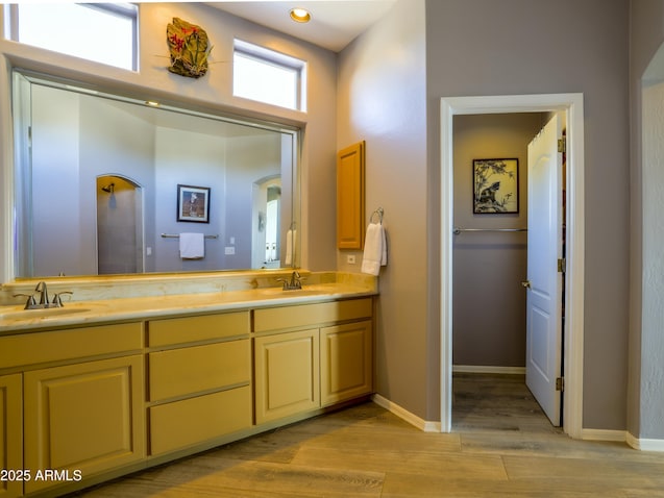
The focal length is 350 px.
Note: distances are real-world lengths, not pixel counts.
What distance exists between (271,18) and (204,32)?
515 millimetres

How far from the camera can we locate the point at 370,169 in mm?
2687

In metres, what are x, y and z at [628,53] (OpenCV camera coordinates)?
(1.74, -1.15, 2.05)

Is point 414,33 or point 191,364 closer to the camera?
point 191,364

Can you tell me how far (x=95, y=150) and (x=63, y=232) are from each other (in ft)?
1.74

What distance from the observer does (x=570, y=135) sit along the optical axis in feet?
6.94

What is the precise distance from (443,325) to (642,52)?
74.0 inches

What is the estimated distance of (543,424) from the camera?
2318mm

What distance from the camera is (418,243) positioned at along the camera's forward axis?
7.47 ft

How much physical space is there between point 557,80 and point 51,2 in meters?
3.02

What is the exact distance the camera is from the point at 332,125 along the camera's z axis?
3.05m

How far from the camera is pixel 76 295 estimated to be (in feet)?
6.75

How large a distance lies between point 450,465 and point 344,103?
8.86 feet

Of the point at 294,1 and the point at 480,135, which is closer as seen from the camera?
the point at 294,1

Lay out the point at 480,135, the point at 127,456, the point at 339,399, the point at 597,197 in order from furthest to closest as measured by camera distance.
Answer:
1. the point at 480,135
2. the point at 339,399
3. the point at 597,197
4. the point at 127,456

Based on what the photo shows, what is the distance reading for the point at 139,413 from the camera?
1.76 metres

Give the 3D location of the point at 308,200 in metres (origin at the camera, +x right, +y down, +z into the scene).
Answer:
(-0.20, -0.41, 2.94)

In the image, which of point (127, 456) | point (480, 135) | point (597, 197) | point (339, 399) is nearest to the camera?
point (127, 456)

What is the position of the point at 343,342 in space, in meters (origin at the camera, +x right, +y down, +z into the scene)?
(0.08, 0.67, 2.49)

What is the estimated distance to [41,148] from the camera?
1.99 metres

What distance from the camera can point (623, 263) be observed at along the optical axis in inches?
81.3

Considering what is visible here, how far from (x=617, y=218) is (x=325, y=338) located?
1943mm

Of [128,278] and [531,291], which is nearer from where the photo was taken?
[128,278]
